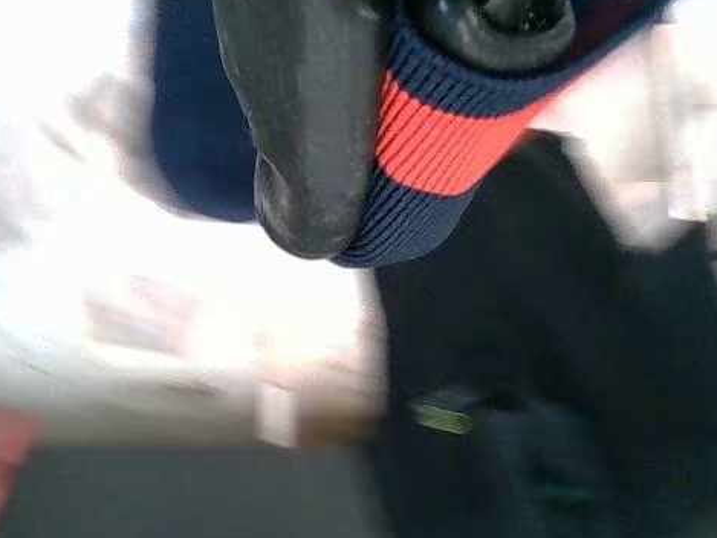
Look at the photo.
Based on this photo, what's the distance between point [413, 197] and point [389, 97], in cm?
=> The estimated distance from point [389, 97] to point [413, 197] is 1.2cm.
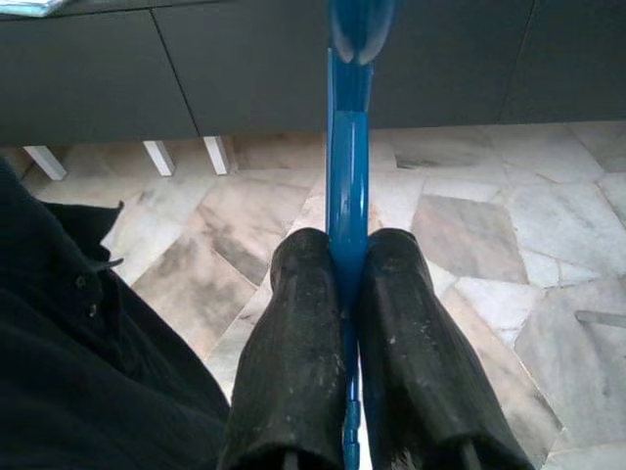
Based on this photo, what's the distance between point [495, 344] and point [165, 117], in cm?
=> The estimated distance from point [165, 117] to point [495, 344] is 92.3cm.
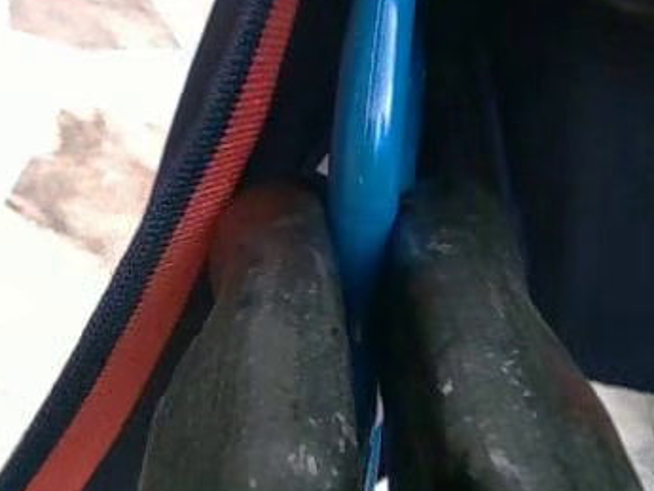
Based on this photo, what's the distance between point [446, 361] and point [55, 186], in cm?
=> The estimated distance from point [55, 186] to point [446, 361] is 101.2cm.
